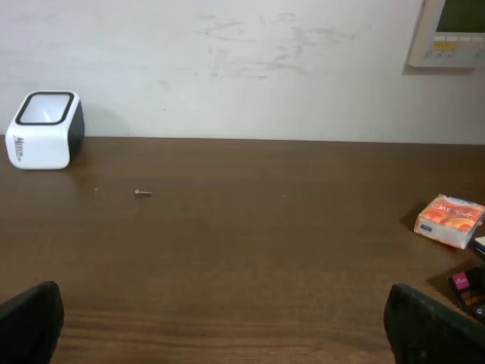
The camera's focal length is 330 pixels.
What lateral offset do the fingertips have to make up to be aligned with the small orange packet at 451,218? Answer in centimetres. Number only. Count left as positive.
-25.9
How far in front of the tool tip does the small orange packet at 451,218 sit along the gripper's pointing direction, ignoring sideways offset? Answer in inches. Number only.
9.9
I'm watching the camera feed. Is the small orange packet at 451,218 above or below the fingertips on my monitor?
above
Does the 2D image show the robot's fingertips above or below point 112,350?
above
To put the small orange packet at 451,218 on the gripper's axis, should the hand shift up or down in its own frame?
down
